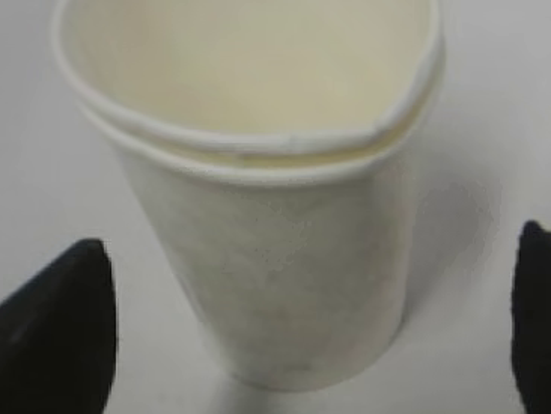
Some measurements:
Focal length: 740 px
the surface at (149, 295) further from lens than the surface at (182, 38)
Yes

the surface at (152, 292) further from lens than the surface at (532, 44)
No

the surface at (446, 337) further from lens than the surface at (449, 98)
No

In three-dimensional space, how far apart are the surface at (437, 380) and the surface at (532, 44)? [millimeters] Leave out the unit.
133

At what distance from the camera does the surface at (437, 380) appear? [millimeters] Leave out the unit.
174

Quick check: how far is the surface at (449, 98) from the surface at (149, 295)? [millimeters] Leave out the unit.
113

